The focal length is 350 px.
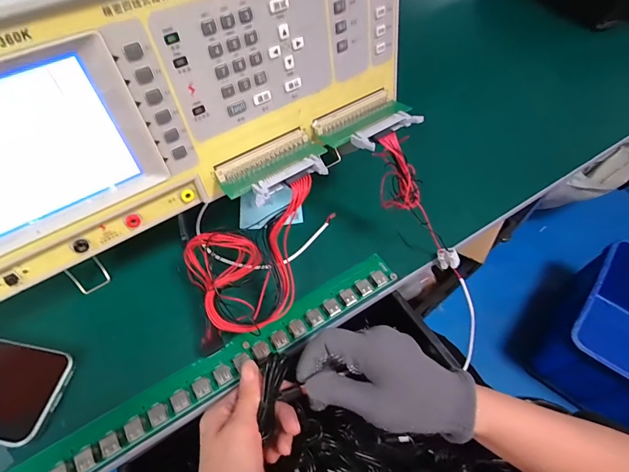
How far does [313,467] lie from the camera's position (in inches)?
13.09

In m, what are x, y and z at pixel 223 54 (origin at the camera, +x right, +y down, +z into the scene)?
(-0.068, -0.134, 0.258)

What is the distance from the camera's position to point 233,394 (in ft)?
0.95

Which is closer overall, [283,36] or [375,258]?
[283,36]

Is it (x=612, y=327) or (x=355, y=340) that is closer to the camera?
(x=355, y=340)

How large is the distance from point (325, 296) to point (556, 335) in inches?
40.09

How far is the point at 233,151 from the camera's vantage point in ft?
1.00

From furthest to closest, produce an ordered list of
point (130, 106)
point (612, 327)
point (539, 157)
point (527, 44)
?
point (612, 327)
point (539, 157)
point (527, 44)
point (130, 106)

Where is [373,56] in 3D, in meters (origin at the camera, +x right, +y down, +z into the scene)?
(0.056, -0.171, 0.338)

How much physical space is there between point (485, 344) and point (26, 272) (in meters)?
1.22

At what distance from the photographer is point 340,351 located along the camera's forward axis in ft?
0.91

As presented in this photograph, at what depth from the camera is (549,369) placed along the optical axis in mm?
1078

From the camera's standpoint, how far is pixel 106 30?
0.691 ft

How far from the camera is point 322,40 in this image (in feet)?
0.98

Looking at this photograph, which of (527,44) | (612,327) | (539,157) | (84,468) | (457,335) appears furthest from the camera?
(612,327)

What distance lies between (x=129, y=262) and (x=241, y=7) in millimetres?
287

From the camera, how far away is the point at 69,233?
0.26 m

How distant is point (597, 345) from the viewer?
130.4cm

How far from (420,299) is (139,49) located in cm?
110.4

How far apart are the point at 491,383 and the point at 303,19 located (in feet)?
3.97

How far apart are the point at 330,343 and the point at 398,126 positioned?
0.21 meters

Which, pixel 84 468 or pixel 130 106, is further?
pixel 84 468

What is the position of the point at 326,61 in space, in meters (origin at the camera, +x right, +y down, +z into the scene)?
(0.010, -0.155, 0.312)
